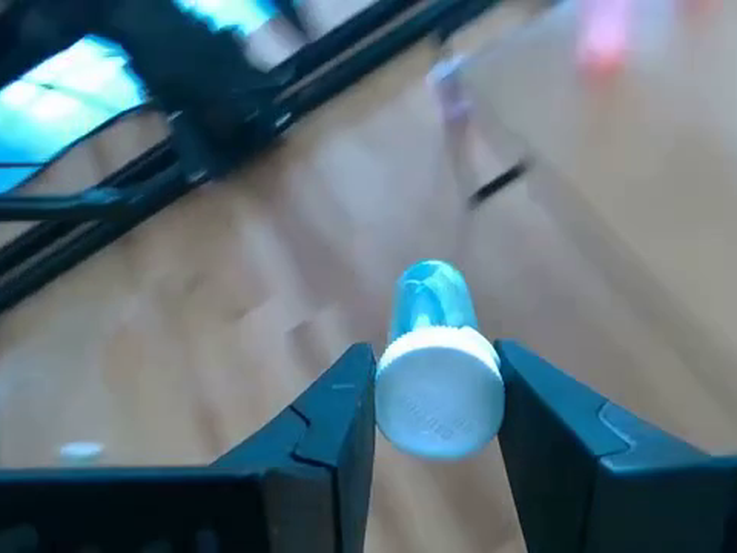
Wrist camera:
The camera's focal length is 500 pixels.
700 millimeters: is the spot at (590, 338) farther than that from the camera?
no

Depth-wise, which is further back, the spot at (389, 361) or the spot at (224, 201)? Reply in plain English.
Seen from the camera, of the spot at (389, 361) and the spot at (224, 201) the further one is the spot at (224, 201).

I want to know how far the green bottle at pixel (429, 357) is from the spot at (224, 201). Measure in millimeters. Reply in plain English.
The distance of the green bottle at pixel (429, 357) from the spot at (224, 201) is about 482 millimeters.

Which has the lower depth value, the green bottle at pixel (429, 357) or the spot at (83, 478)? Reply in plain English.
The green bottle at pixel (429, 357) and the spot at (83, 478) differ in depth, and the closer of them is the spot at (83, 478).

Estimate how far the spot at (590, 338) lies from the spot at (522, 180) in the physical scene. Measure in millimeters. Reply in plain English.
Taking depth into account, the spot at (522, 180) and the spot at (590, 338) are 154 millimeters apart.

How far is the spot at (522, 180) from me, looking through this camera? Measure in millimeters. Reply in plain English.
Measured from the camera, the spot at (522, 180) is 439 millimeters away.

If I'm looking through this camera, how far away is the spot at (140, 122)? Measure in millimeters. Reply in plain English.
In this image, the depth of the spot at (140, 122) is roughly 638 millimeters.

